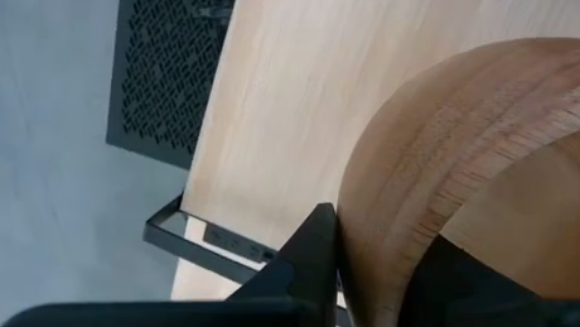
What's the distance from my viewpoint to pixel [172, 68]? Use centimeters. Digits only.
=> 65.3
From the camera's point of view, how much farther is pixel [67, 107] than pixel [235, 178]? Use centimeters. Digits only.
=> 108.7
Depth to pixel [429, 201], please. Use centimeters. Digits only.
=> 7.0
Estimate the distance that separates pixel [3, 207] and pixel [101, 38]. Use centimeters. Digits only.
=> 74.9
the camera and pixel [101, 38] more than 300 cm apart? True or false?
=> False
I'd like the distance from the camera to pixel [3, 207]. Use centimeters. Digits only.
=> 150.2
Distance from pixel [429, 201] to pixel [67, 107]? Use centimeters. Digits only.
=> 145.0
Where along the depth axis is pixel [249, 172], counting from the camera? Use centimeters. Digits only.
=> 22.6
